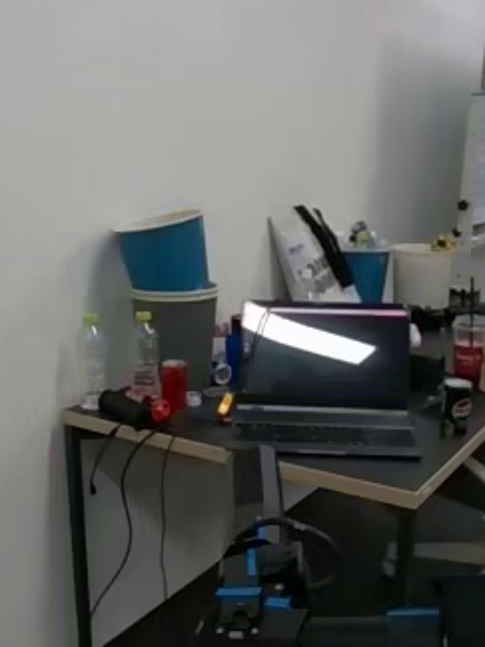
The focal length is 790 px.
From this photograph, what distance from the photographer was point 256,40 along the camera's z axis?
2162 millimetres

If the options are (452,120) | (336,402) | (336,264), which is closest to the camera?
(336,402)

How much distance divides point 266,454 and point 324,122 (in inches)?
82.24

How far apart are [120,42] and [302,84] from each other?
0.809 meters

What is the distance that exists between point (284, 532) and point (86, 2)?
1.408m

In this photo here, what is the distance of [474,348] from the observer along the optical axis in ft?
5.956

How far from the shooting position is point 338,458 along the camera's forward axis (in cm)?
141.8

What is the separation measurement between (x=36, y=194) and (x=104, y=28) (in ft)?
1.276

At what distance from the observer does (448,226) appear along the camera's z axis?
3.696m

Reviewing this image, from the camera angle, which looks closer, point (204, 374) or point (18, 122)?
point (18, 122)

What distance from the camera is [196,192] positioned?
2010mm

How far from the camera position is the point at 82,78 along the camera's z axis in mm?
1631

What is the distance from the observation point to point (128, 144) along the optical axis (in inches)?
69.66

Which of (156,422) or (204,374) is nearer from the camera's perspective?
(156,422)

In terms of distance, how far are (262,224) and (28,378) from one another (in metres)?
0.953

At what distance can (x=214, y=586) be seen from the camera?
7.227 ft

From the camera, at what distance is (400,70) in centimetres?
301.1

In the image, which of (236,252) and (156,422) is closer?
(156,422)

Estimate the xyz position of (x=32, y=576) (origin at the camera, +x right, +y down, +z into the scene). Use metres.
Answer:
(-0.454, 0.546, 1.626)

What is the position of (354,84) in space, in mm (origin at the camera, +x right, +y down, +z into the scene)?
(363, -771, 2698)

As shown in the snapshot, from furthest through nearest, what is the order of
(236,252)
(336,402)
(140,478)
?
(236,252) > (140,478) > (336,402)

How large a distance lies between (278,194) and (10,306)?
3.466 feet

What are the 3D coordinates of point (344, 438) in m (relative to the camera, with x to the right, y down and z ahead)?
(0.195, 0.222, 1.502)
